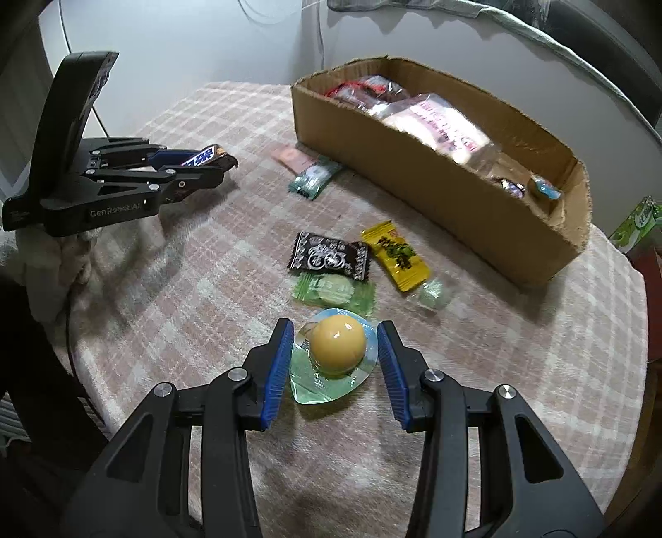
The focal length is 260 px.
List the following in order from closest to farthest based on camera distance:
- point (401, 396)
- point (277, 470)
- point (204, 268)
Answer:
point (401, 396), point (277, 470), point (204, 268)

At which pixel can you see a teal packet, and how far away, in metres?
(315,178), 0.200 metres

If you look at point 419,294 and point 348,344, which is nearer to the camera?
point 348,344

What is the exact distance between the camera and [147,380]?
0.12m

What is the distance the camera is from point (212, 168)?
6.75 inches

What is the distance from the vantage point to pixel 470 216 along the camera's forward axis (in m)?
0.15

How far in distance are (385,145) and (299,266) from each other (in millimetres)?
99

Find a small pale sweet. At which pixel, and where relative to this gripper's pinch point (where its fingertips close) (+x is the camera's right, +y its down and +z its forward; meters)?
[434, 294], offset (0.064, -0.016, 0.024)

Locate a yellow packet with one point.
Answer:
[395,258]

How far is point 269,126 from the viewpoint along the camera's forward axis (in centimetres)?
25.3

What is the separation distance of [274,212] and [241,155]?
0.298ft

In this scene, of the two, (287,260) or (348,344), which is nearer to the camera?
(348,344)

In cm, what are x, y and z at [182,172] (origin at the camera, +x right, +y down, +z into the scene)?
(-10.9, -6.5, 15.4)

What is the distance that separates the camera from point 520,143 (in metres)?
0.20

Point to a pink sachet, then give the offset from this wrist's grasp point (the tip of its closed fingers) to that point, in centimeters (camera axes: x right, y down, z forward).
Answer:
(292, 157), offset (-3.7, -13.0, 8.5)

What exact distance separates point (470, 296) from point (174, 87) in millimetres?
551

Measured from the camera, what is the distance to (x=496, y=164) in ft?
0.69

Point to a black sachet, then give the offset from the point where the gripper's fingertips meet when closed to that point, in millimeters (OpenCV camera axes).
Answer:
(328, 258), offset (-3, -38, 27)

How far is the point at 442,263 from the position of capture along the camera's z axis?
16.5 centimetres

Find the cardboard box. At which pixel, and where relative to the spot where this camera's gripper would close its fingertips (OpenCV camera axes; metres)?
(413, 181), offset (0.055, -0.092, 0.035)

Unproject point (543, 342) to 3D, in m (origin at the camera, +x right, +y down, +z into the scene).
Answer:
(0.155, 0.059, 0.131)

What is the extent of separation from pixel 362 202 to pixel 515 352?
159mm

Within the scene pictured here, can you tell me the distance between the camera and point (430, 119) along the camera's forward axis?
0.592 feet
